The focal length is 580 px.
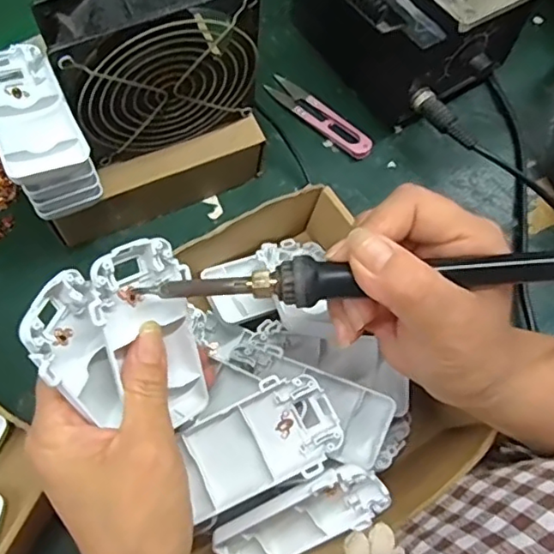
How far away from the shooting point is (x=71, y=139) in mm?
309

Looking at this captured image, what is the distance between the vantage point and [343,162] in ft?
1.54

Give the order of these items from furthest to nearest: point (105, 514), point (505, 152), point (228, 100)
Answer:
point (505, 152), point (228, 100), point (105, 514)

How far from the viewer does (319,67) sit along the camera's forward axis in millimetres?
494

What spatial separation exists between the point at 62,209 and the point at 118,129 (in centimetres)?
6.3

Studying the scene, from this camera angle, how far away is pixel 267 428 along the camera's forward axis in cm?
32.0

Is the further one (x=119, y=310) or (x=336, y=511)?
(x=336, y=511)

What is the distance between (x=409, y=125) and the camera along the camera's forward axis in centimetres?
48.2

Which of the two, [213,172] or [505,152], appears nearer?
[213,172]

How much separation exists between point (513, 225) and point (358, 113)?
14.8 cm

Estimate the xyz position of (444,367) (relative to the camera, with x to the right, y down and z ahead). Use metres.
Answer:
(0.073, 0.039, 0.273)

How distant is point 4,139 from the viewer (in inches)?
11.85

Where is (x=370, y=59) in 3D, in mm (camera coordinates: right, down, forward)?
(79, -189, 507)

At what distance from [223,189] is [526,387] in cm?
24.8

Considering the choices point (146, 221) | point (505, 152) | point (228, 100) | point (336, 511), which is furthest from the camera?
point (505, 152)

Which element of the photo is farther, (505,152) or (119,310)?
(505,152)

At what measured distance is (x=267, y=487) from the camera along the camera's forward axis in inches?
12.05

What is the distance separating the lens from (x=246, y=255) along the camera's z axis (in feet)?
1.34

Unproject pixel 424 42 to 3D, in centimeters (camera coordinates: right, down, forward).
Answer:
(9.9, -16.0, 40.1)

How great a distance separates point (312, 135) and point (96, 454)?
1.032 ft

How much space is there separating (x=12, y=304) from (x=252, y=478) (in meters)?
0.21

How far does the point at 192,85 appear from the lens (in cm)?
34.9

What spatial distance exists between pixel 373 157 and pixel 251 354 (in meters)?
0.22
